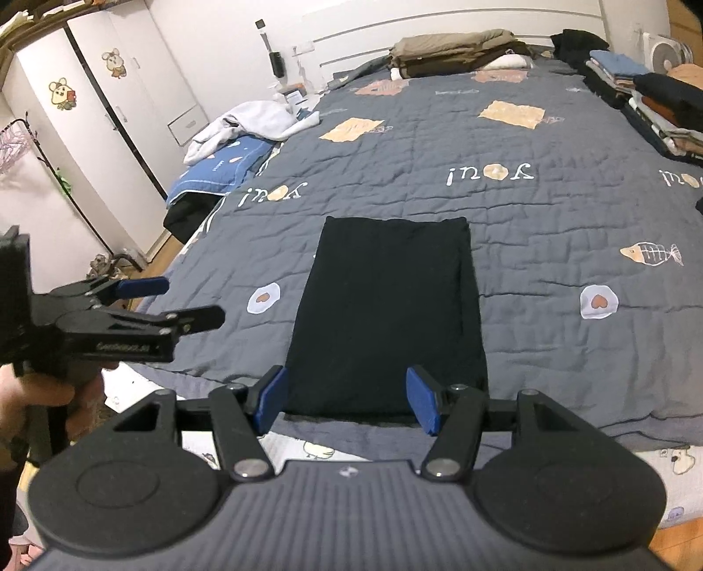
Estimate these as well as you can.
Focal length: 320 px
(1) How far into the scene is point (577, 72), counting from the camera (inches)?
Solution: 36.7
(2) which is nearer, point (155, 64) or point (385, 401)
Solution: point (385, 401)
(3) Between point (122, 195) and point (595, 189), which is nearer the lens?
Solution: point (595, 189)
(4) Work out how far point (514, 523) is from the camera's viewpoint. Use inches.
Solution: 1.6
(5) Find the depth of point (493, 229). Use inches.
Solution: 20.3
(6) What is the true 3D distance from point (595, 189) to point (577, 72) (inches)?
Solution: 41.4
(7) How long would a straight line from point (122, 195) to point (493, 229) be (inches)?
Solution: 80.1
